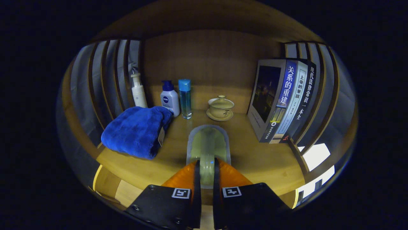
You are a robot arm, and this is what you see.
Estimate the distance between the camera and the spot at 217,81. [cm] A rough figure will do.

35

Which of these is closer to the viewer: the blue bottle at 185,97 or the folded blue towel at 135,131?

folded blue towel

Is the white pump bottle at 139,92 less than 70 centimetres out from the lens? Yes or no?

yes

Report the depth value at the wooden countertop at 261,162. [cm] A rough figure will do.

18

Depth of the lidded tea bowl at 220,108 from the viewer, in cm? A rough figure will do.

31

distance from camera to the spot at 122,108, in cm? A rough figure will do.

25

